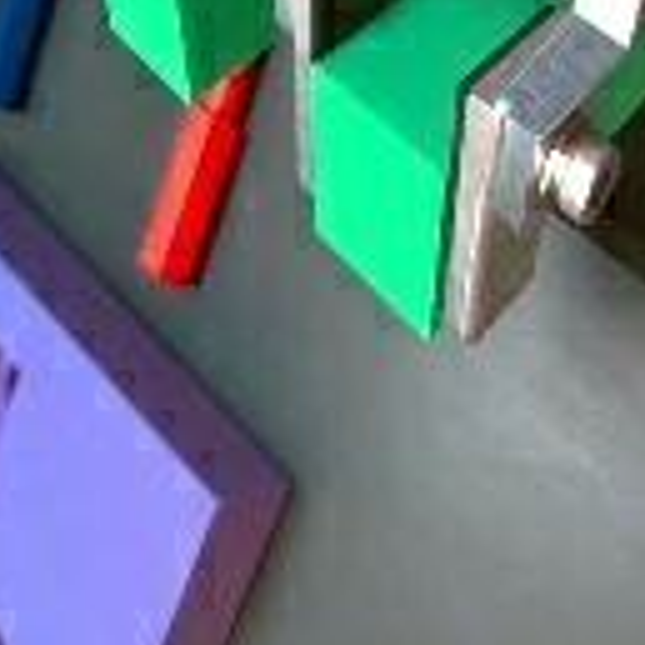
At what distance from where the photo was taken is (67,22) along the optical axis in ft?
1.248

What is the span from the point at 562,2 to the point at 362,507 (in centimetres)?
18.5

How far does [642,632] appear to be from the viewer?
252 mm

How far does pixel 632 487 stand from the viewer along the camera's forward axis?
0.255 metres

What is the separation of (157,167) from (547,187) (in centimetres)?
26.3

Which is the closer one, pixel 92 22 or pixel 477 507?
pixel 477 507

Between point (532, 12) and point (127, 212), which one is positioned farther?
point (127, 212)

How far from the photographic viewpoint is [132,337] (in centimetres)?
33.4

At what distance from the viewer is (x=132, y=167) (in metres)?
0.360

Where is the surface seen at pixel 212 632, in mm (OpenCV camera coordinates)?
(-44, 93, 311)

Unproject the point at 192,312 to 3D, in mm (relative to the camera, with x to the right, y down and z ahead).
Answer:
(-56, -3, 342)

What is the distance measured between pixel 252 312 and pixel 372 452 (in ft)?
0.225

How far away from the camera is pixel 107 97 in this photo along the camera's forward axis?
0.368 m

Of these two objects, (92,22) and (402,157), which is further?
(92,22)

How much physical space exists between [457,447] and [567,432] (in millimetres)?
40

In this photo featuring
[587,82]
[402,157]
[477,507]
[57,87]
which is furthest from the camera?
[57,87]

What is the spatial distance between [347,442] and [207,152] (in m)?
0.103

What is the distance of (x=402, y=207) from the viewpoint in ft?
0.453

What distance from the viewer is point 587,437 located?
0.262 meters

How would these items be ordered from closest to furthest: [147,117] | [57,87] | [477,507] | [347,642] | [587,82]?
[587,82], [477,507], [347,642], [147,117], [57,87]

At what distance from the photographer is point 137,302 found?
0.357 metres

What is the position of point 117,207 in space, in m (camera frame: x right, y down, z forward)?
(-0.093, -0.039, 0.364)

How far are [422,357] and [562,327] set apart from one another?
2.06 inches
